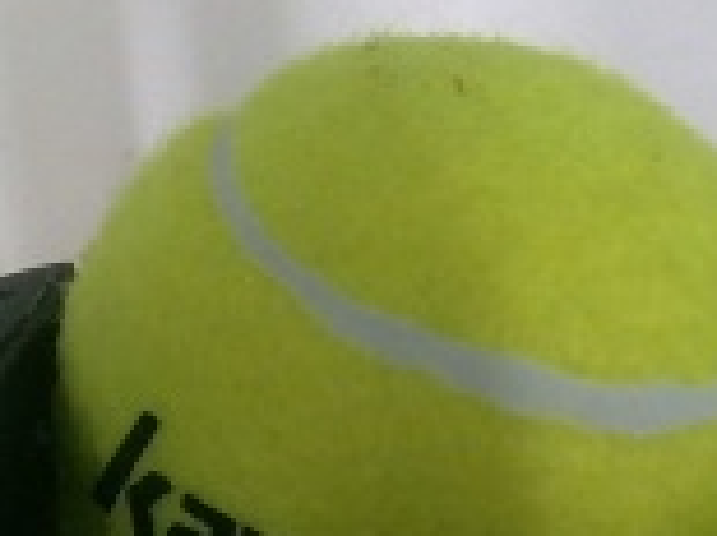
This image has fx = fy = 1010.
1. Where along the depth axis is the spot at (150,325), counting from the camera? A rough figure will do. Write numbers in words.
eight centimetres
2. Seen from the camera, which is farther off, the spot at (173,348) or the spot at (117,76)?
the spot at (117,76)
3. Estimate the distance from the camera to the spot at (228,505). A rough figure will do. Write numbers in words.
seven centimetres
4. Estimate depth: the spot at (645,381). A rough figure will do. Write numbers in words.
seven centimetres
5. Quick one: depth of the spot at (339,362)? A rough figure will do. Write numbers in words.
seven centimetres
